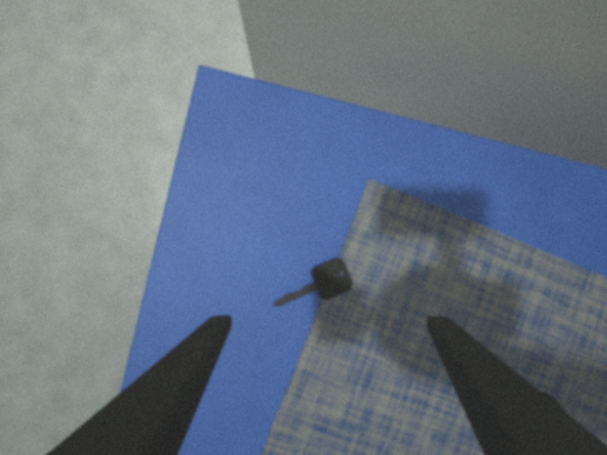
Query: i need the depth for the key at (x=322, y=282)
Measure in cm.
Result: Around 22.6 centimeters.
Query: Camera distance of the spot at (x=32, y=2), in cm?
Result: Its depth is about 86.6 centimeters.
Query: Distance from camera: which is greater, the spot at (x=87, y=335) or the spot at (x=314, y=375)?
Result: The spot at (x=87, y=335), I'd say.
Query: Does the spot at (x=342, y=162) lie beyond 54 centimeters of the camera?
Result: No.
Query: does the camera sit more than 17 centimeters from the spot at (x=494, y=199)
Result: Yes.
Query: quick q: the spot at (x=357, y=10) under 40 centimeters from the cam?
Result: Yes.
